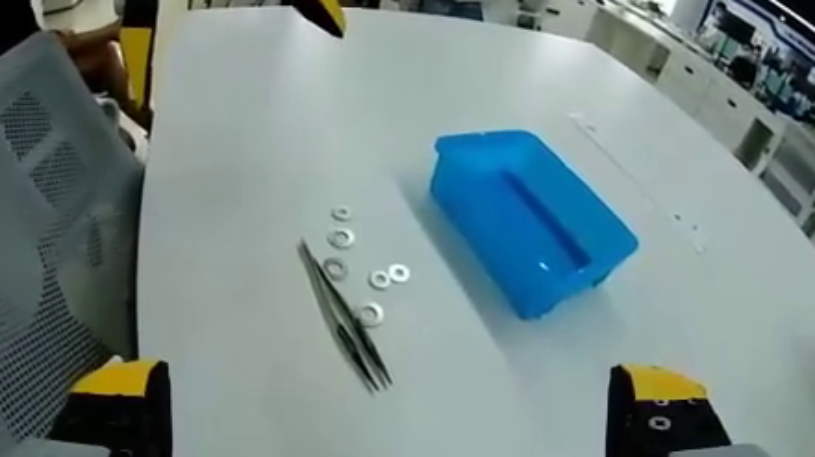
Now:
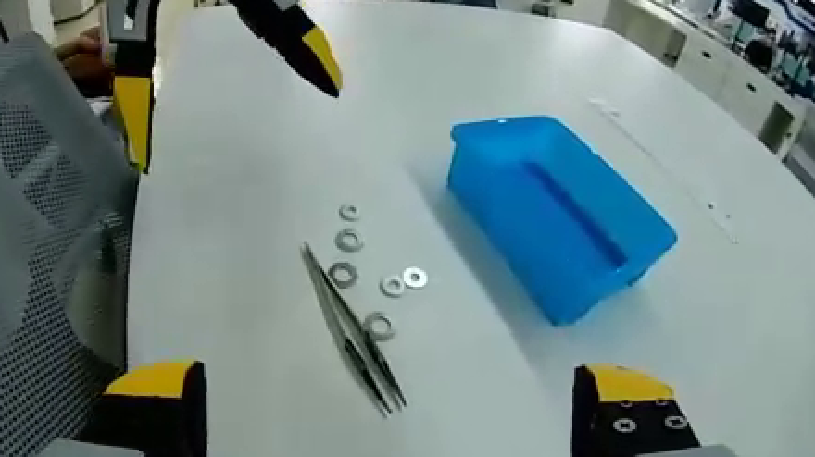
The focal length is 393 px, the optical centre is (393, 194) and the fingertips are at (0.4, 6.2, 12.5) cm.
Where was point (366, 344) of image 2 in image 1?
[356, 330]
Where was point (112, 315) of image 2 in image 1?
[113, 300]
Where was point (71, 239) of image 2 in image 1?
[70, 222]
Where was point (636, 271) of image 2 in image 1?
[599, 273]
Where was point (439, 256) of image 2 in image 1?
[421, 254]
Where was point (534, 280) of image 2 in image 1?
[506, 279]
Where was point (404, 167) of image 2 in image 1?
[390, 174]
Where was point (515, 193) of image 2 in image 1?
[492, 201]
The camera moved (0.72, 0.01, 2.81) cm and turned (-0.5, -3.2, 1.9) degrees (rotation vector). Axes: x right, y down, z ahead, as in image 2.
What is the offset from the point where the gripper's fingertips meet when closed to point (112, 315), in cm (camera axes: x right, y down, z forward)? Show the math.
In image 1: (113, 300)
Lens distortion: too large to triangulate
Estimated depth ~ 21.0 cm
Right of the camera ~ -19.4 cm
Down from the camera ~ 8.4 cm
Offset = (right, down, depth) - fingertips = (-19.4, 8.4, 21.0) - (0.4, 6.2, 12.5) = (-19.8, 2.2, 8.5) cm
Is that point where the fingertips would close? no
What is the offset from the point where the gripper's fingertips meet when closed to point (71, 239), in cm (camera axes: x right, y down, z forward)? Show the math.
In image 1: (70, 222)
Lens distortion: too large to triangulate
Estimated depth ~ 20.3 cm
Right of the camera ~ -22.3 cm
Down from the camera ~ 3.2 cm
Offset = (right, down, depth) - fingertips = (-22.3, 3.2, 20.3) - (0.4, 6.2, 12.5) = (-22.7, -3.0, 7.8) cm
Is that point where the fingertips would close? no
